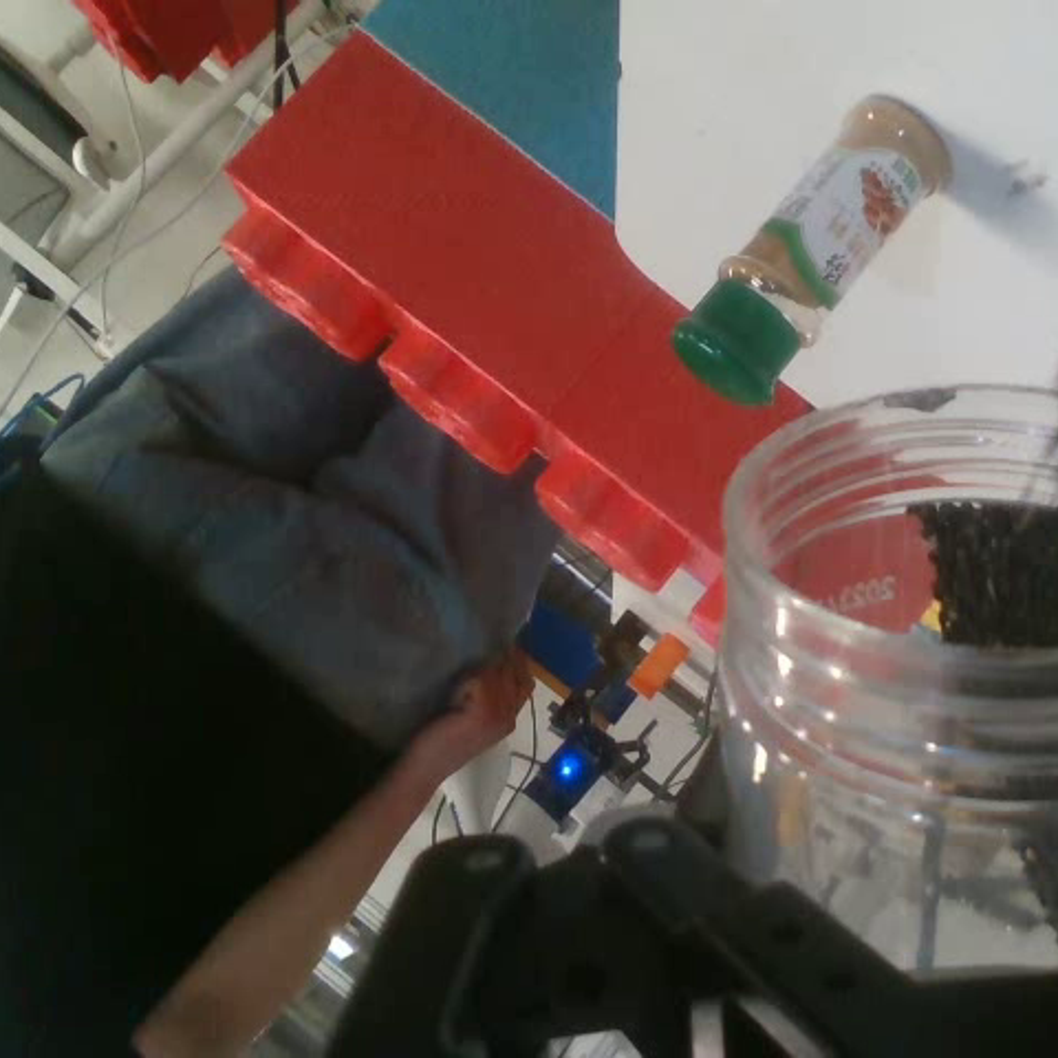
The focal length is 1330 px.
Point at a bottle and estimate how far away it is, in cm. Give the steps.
Location: (772, 296)
Edges: (706, 383), (919, 116)
Span in pixels = sqrt((919 - 706)^2 + (383 - 116)^2) = 342 px
Physical span: about 10.4 cm
Distance = focal length * physical span / span in pixels = 1330 * 10.4 / 342 = 40.4 cm
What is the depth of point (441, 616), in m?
1.099
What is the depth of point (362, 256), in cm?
95.3
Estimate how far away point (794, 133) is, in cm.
47.0
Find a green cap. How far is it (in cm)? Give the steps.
Location: (739, 342)
Edges: (696, 304), (775, 378)
Span in pixels = sqrt((775 - 696)^2 + (378 - 304)^2) = 108 px
Physical span: about 3.2 cm
Distance = focal length * physical span / span in pixels = 1330 * 3.2 / 108 = 39.4 cm
